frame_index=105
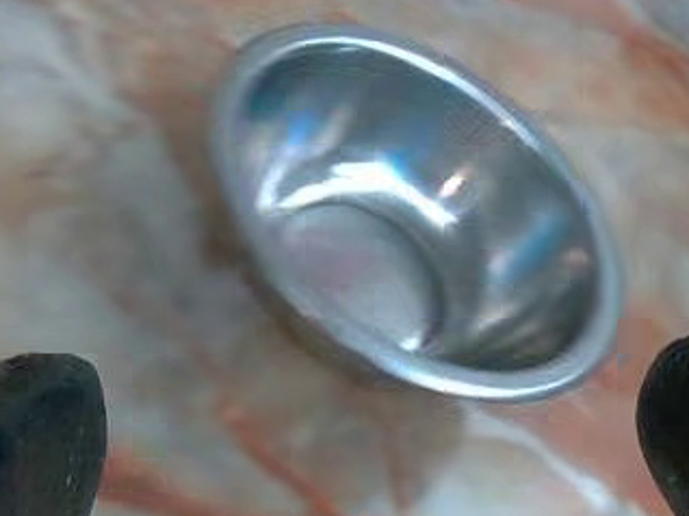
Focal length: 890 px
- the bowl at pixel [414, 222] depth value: 272 millimeters
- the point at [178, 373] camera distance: 210 millimeters
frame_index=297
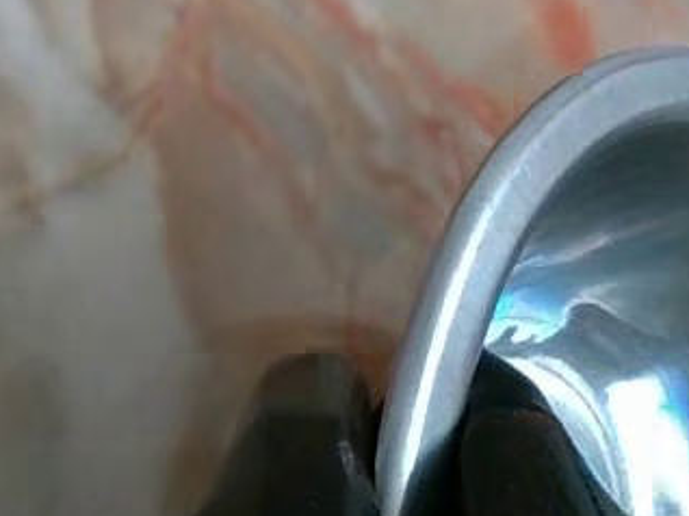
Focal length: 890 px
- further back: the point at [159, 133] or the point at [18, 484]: The point at [159, 133]
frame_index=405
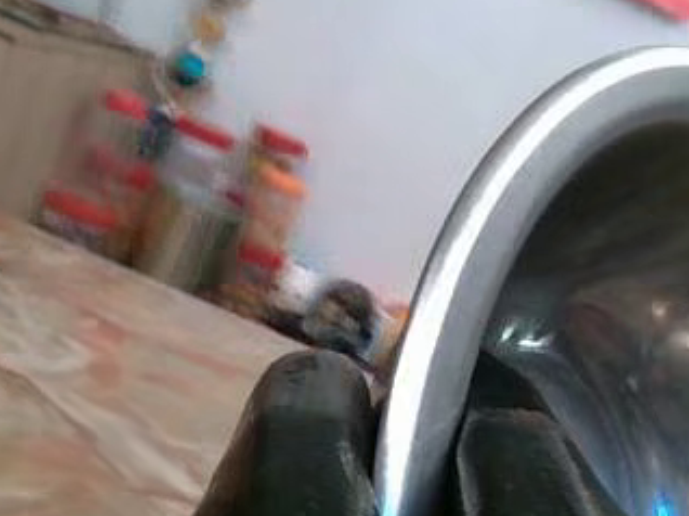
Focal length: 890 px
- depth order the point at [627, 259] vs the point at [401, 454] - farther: The point at [627, 259]
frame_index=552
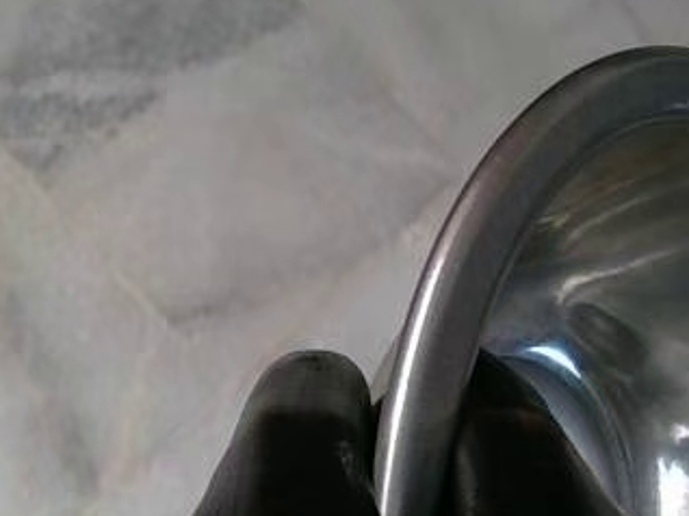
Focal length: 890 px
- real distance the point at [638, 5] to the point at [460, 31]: 169 millimeters
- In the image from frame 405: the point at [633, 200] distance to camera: 131 millimeters
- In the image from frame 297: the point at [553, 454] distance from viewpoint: 70 millimeters
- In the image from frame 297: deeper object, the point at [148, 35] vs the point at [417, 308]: The point at [148, 35]
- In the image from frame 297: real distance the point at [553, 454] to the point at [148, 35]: 97 millimeters
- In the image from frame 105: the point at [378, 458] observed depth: 222 millimeters
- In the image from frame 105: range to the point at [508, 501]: 232 millimeters
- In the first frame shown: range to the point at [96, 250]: 221 millimeters
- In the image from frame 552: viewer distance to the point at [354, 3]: 719 millimeters
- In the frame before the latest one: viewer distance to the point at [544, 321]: 146 millimeters
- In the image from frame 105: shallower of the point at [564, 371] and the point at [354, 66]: The point at [564, 371]
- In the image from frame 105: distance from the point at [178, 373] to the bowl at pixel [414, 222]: 95 millimeters
